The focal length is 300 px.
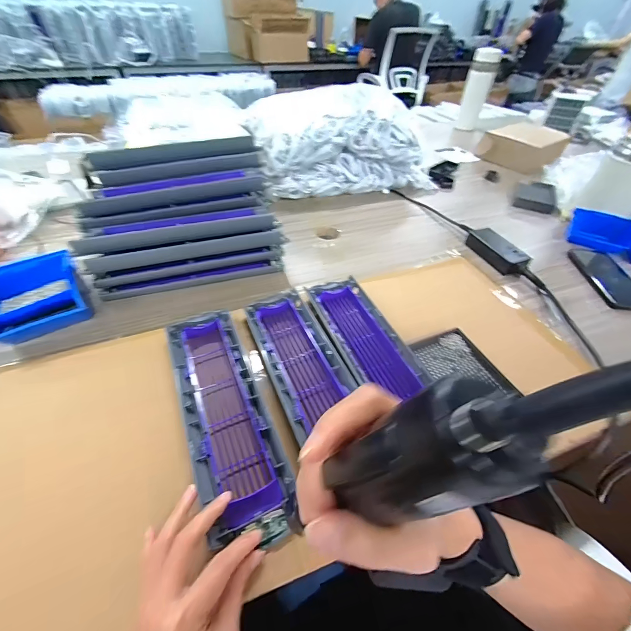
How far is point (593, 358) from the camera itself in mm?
423

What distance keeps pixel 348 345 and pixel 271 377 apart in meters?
0.112

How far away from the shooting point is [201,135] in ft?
2.184

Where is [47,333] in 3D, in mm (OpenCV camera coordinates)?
(-387, 26, 429)

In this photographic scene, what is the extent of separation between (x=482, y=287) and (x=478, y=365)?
0.663 feet

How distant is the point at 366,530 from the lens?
0.412ft

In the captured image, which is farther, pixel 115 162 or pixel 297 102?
pixel 297 102

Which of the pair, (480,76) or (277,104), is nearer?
(277,104)

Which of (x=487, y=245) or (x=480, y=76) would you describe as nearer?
(x=487, y=245)

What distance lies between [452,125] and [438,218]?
103.3cm

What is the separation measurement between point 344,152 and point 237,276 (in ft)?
1.485

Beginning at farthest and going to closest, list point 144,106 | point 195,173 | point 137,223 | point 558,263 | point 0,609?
point 144,106 > point 558,263 > point 195,173 > point 137,223 > point 0,609

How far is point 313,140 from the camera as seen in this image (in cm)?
66.0

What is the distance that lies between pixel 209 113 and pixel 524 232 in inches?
34.09

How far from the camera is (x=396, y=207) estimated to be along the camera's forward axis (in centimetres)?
76.9

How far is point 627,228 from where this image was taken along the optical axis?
0.623m

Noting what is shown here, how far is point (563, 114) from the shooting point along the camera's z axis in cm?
128.2

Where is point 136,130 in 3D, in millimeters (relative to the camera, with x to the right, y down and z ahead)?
(-414, -428, 684)

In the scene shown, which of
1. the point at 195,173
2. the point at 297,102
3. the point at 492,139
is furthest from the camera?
the point at 492,139

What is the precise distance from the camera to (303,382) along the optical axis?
36.5 centimetres

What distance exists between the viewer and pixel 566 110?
126.5cm

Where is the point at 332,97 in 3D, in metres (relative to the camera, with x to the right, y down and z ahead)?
(0.046, -0.571, 0.778)

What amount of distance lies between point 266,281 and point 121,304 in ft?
0.775
